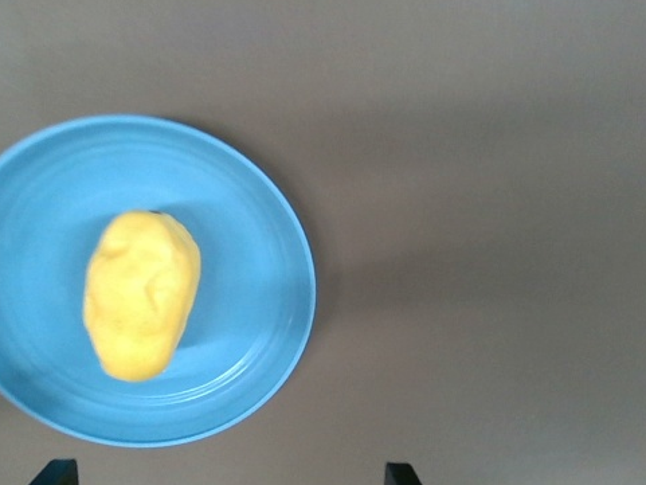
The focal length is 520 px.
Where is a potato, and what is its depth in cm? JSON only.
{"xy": [143, 296], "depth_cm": 24.7}
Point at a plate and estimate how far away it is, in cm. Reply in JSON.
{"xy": [14, 203], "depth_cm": 27.7}
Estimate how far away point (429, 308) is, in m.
0.330
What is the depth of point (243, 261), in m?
0.302
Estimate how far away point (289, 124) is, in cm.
28.2
